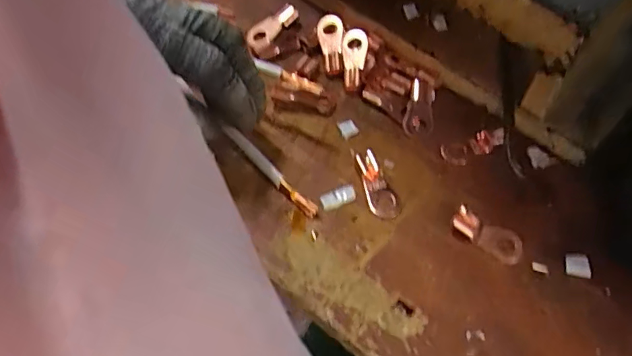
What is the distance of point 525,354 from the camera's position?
255 mm

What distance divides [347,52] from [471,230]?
154 mm

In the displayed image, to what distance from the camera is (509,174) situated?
30.7cm

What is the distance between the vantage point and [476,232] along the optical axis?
0.951ft

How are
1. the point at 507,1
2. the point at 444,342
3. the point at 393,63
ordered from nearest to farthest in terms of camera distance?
1. the point at 444,342
2. the point at 507,1
3. the point at 393,63

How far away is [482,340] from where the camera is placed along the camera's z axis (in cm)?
25.9

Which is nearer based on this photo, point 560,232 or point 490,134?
point 560,232

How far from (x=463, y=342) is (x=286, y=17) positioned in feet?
0.846

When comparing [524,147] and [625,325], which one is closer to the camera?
[625,325]

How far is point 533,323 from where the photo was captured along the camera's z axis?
10.46 inches

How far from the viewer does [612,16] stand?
330mm

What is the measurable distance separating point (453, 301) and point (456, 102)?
140 mm

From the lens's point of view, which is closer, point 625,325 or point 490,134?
point 625,325

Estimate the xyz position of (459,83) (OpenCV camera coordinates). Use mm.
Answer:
(95, -62, 349)

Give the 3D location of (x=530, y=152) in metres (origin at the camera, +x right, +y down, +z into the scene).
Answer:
(0.130, -0.015, 0.318)

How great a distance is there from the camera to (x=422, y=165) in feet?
1.041

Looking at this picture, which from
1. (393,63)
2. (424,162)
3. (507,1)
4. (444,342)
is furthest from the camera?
(393,63)

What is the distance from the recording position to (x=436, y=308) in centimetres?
26.6

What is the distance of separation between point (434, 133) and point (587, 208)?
0.320 feet

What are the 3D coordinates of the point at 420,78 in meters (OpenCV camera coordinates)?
(0.070, -0.065, 0.349)

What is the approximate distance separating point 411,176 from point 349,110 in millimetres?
65

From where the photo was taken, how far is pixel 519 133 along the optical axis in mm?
323

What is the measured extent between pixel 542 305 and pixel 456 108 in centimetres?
13.7
